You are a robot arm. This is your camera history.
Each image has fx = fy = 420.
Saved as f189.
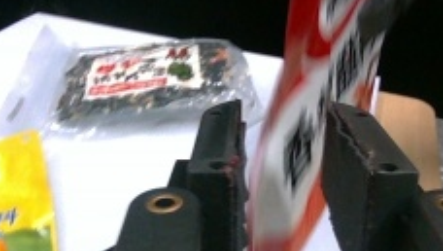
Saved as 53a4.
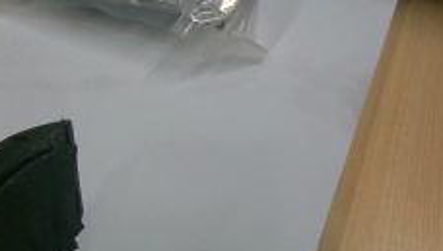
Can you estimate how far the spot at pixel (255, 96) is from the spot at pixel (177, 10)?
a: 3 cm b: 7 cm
b
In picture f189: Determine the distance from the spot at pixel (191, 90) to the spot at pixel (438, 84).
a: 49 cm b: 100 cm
b
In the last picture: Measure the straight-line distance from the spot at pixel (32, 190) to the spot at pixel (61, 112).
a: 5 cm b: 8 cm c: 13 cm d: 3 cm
c
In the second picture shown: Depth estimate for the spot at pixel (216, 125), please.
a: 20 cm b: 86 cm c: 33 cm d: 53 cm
a
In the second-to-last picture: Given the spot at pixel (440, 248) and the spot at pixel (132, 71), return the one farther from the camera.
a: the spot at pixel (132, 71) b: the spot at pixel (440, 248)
a
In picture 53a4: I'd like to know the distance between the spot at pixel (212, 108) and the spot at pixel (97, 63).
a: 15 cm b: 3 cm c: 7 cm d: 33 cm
c
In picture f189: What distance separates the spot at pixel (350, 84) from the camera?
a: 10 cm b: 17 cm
b
